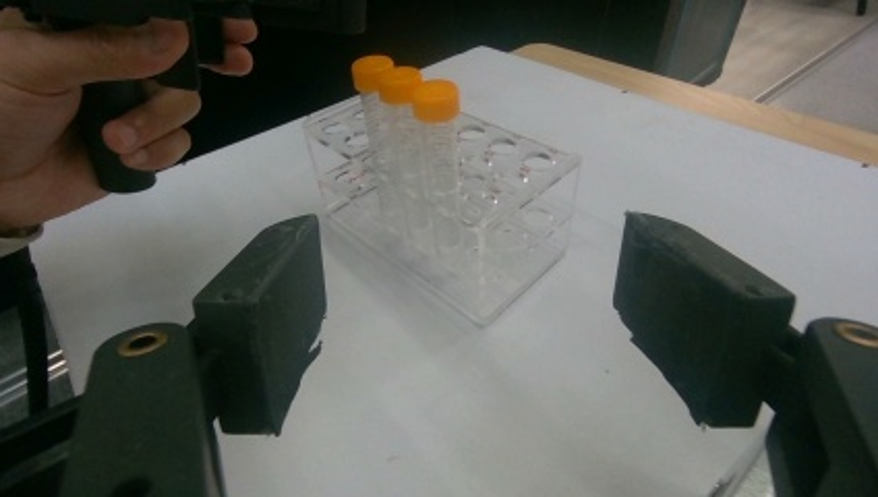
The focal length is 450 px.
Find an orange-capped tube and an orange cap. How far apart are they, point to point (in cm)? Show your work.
Orange-capped tube: at (400, 79), depth: about 20.5 cm
Orange cap: at (437, 96), depth: about 19.1 cm
Difference in the image plane: about 2.1 cm
Depth difference = 20.5 - 19.1 = 1.4 cm
Distance = sqrt(difference in the image plane^2 + depth difference^2) = sqrt(2.1^2 + 1.4^2) = 2.5 cm
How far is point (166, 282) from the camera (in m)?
0.291
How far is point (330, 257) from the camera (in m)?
0.299
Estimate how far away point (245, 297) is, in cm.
6.9
